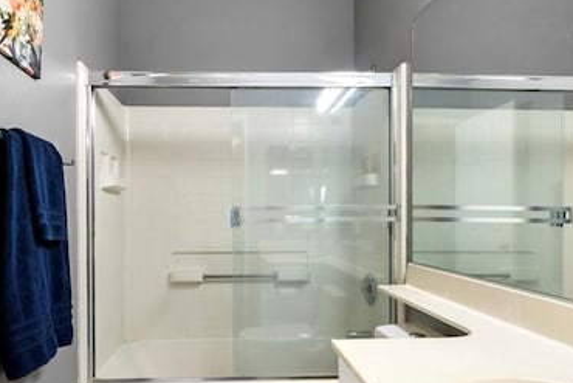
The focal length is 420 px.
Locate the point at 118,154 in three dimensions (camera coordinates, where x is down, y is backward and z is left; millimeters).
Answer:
(-216, -2401, 999)

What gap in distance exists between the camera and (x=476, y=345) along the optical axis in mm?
974

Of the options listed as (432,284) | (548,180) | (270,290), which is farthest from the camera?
(270,290)

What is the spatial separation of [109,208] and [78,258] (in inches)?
21.6

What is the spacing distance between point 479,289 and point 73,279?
60.3 inches

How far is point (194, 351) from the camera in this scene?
254 centimetres

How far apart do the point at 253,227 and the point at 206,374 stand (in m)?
1.12

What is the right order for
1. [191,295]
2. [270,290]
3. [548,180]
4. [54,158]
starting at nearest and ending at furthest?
[548,180]
[54,158]
[270,290]
[191,295]

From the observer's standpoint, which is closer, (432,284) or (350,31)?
(432,284)

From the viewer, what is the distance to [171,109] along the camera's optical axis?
265 cm

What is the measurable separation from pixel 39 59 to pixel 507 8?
145cm

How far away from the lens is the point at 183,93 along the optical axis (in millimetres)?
2642

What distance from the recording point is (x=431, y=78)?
5.61 ft

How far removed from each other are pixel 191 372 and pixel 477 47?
2.22m

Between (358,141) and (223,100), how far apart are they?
103 cm

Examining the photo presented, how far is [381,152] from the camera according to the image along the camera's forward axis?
201cm

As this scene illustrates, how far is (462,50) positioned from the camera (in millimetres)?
1490

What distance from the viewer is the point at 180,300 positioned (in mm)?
2591

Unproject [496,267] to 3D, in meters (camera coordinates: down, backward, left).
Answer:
(0.23, -1.29, -0.60)

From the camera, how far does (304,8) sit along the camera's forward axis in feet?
8.99

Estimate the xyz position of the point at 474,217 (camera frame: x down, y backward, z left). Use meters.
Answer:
(0.09, -1.43, -0.60)

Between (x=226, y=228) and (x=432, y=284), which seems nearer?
(x=432, y=284)
